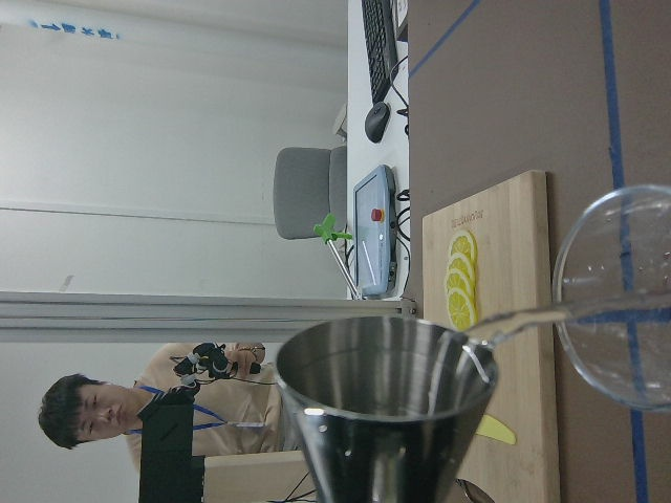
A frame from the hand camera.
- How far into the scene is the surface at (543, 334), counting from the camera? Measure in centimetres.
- 44.4cm
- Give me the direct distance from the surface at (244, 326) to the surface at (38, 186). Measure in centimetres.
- 227.6cm
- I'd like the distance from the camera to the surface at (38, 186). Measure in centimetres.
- 242.9cm
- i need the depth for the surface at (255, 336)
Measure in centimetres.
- 66.3cm
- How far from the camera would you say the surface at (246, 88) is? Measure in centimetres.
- 281.1cm
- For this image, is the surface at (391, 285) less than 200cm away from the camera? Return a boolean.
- true
